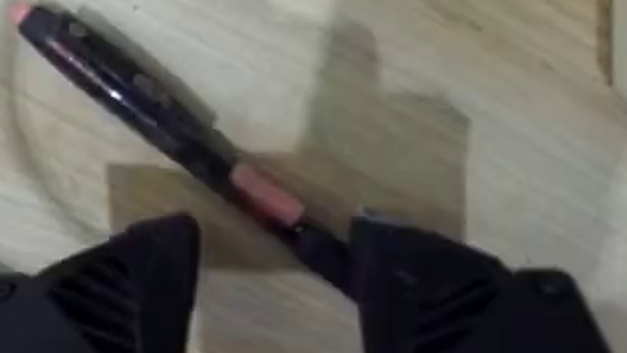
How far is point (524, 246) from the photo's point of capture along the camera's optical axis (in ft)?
0.691

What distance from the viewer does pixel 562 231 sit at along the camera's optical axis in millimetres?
208

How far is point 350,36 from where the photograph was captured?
0.625 feet

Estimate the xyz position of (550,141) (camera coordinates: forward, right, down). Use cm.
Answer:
(19.9, 6.3, -0.9)

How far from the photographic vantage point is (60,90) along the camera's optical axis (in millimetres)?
198

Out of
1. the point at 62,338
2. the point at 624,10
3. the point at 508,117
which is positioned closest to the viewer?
the point at 62,338

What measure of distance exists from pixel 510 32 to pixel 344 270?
7.9cm

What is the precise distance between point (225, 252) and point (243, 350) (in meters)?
0.034

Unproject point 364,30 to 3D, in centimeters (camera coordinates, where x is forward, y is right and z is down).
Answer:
(19.0, 1.3, -3.8)

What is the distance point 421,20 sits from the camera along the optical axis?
188 millimetres

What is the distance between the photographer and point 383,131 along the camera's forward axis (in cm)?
20.0

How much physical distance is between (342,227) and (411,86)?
0.147 ft

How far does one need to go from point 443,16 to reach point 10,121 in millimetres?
122

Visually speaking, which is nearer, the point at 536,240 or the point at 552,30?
the point at 552,30

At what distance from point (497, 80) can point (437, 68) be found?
0.016 metres

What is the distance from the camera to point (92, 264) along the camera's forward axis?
0.552 ft

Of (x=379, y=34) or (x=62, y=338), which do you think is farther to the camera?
(x=379, y=34)

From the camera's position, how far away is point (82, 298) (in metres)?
0.163

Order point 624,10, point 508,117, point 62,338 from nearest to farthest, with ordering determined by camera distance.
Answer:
point 62,338 < point 624,10 < point 508,117

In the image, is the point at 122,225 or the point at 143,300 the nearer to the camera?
the point at 143,300

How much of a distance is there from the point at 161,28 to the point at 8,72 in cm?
4.6

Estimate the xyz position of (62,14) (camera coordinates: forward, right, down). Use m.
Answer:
(0.186, -0.066, -0.042)

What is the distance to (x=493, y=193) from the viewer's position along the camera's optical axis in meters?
0.205
